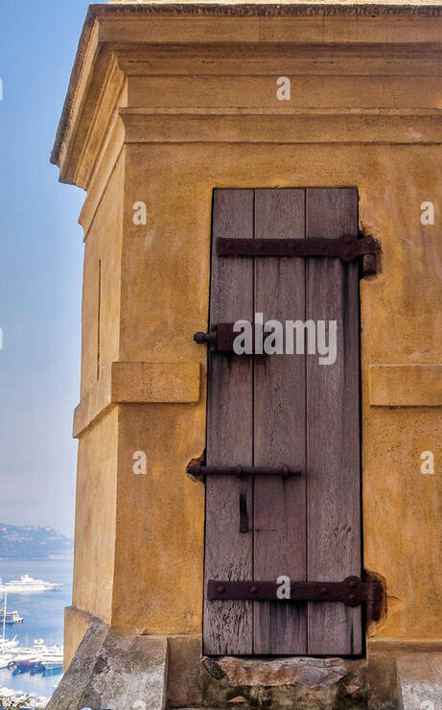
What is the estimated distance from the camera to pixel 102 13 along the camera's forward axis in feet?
12.0

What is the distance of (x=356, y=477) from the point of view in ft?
11.3

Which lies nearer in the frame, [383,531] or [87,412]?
[383,531]

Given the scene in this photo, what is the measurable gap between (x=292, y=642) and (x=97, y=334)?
197 centimetres

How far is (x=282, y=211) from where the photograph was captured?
12.1ft

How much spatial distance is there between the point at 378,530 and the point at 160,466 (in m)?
0.96

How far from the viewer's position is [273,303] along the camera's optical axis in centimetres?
360

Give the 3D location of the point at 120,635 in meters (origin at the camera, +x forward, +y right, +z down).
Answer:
(3.38, -0.41, 1.16)

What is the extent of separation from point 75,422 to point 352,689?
90.2 inches

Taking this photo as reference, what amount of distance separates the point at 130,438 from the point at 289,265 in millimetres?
1028

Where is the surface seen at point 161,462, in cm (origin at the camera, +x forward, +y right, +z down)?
(351, -25, 46)

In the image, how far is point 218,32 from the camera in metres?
3.64

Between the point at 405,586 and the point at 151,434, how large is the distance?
1250 millimetres

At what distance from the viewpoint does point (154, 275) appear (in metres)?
3.67

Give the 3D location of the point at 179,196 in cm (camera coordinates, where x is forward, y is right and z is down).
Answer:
(373, -18, -71)

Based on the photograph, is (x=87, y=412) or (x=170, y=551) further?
(x=87, y=412)

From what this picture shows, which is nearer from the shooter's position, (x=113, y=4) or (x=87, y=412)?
(x=113, y=4)

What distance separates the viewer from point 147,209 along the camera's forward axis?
3.73 m

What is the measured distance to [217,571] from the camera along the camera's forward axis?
340 centimetres

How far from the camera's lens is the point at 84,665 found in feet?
11.1

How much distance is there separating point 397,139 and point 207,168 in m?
0.87
